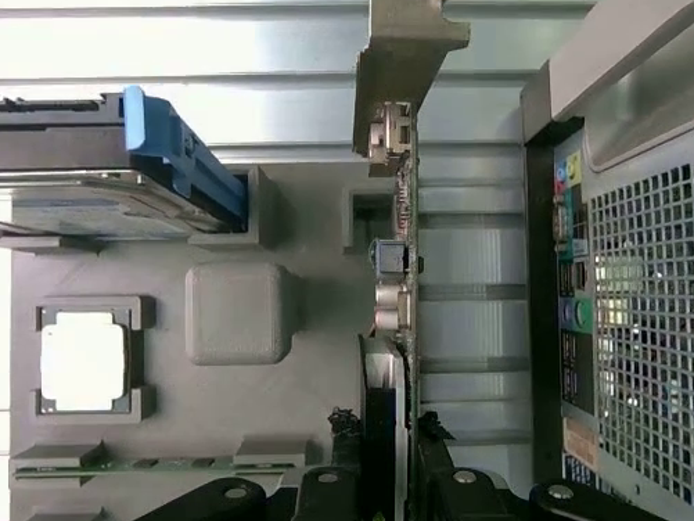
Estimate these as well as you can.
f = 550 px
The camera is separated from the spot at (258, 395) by 29.5 cm.
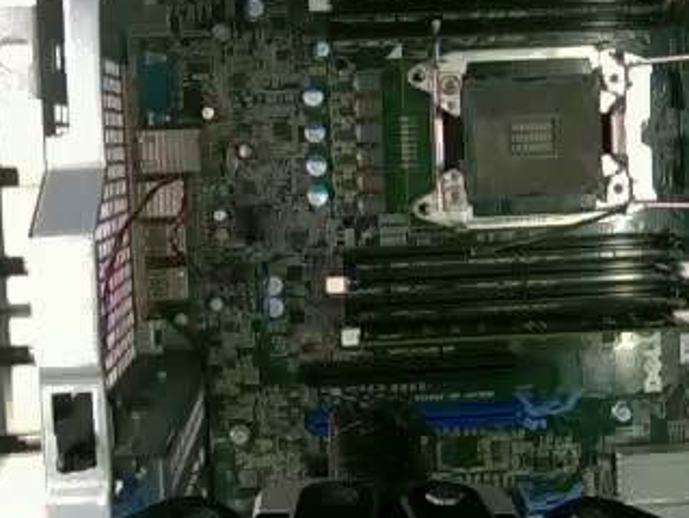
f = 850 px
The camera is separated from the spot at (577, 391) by 37.0 cm.
